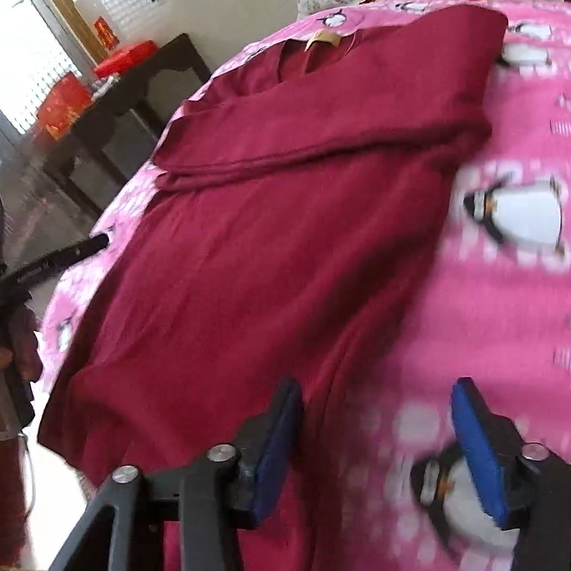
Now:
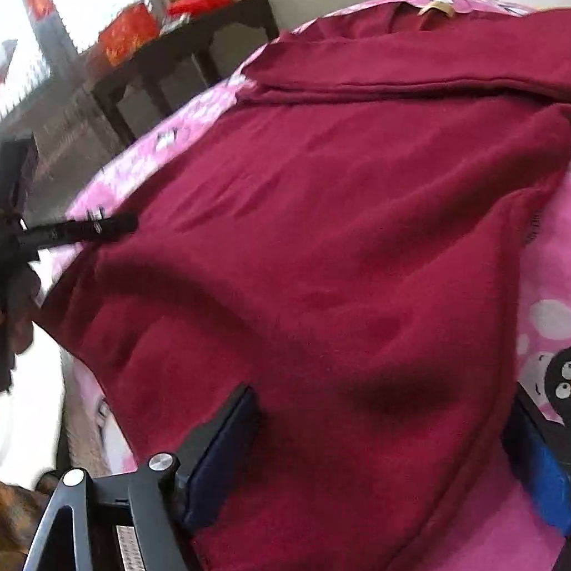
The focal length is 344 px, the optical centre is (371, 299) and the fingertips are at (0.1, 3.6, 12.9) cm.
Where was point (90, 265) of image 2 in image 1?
[70, 391]
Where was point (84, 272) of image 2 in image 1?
[67, 394]
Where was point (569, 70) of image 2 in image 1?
[441, 102]
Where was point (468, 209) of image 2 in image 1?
[341, 315]
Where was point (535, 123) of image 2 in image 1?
[404, 186]
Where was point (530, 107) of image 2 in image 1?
[401, 162]
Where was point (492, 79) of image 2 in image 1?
[361, 135]
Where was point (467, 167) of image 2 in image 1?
[337, 262]
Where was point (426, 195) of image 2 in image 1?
[306, 301]
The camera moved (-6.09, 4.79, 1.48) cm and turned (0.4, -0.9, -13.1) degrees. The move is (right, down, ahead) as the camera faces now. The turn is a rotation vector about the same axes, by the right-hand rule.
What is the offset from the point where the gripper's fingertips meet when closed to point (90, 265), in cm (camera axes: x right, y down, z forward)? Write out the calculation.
Same point in image 1: (70, 391)
Lens distortion: too large to triangulate
Depth ≈ 19.6 cm
Right of the camera ≈ -21.4 cm
Down from the camera ≈ -2.6 cm
From the fingertips = (right, down, depth) - fingertips = (-21.4, -2.6, 19.6) - (0.1, 3.6, 12.9) = (-21.5, -6.2, 6.7) cm
If I closed now, would that point be between the fingertips? no
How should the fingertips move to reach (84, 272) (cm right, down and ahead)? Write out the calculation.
Same point in image 1: (67, 394)
Lens distortion: too large to triangulate
Depth ≈ 19.4 cm
Right of the camera ≈ -22.0 cm
Down from the camera ≈ -2.1 cm
From the fingertips = (right, down, depth) - fingertips = (-22.0, -2.1, 19.4) - (0.1, 3.6, 12.9) = (-22.1, -5.7, 6.5) cm
If I closed now, would that point be between the fingertips? no
